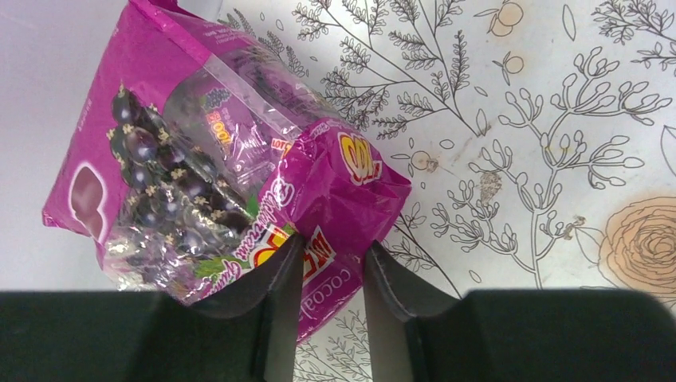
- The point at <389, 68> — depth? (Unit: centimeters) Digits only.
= 16.2
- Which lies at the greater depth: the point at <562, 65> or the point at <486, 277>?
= point at <486, 277>
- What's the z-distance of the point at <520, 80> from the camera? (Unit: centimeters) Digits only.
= 14.0
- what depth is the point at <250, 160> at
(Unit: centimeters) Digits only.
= 12.4
